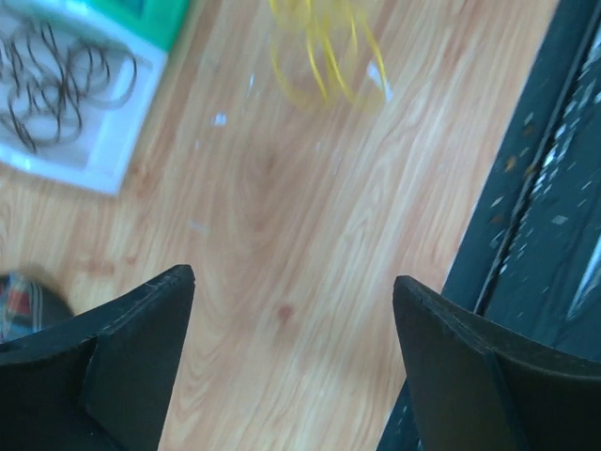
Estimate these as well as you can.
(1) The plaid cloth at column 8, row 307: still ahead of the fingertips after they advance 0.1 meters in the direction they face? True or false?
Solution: False.
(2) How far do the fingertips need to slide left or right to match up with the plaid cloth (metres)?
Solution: Estimate: 0.237 meters to the left.
